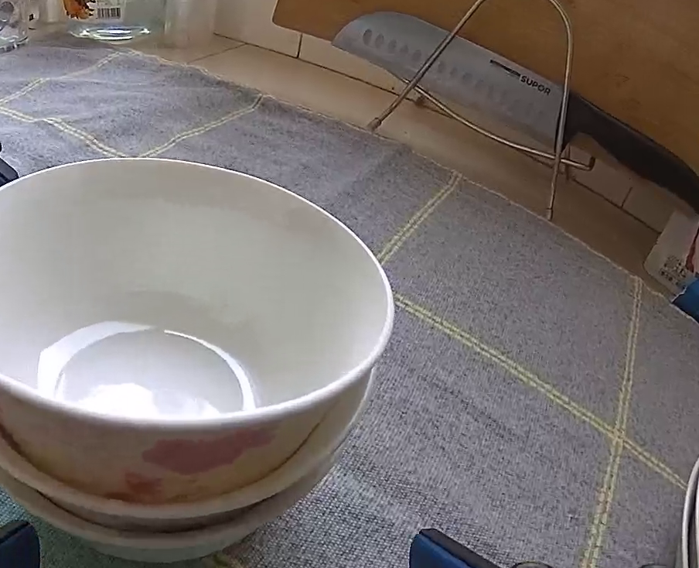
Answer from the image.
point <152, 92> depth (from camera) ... 400 mm
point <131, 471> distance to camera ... 97 mm
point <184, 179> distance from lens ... 165 mm
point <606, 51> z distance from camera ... 370 mm
